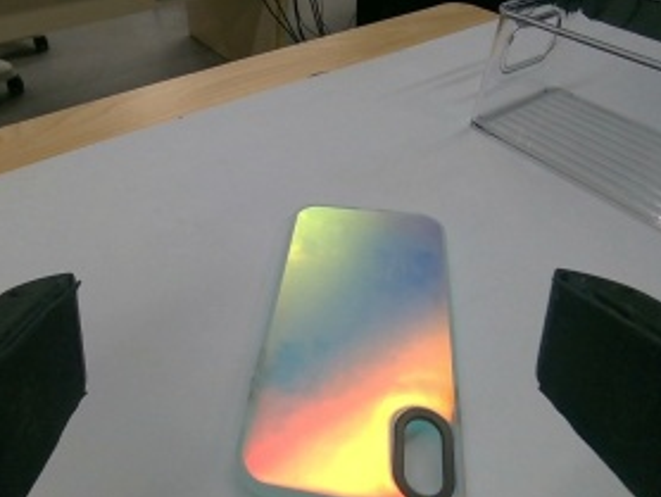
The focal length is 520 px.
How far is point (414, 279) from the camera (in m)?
0.237
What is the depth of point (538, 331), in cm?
21.7
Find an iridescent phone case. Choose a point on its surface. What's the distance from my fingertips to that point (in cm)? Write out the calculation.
Where the fingertips would meet: at (301, 298), depth ≈ 11.4 cm
Iridescent phone case: at (350, 445), depth ≈ 17.9 cm
Ahead = object depth - fingertip depth = 17.9 - 11.4 = 6.5 cm
Right of the fingertips ≈ 2.3 cm
Down from the fingertips ≈ 5.6 cm
Total distance = √(ahead² + right² + down²) = √(6.5² + 2.3² + 5.6²) = 8.9 cm
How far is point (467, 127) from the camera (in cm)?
33.5
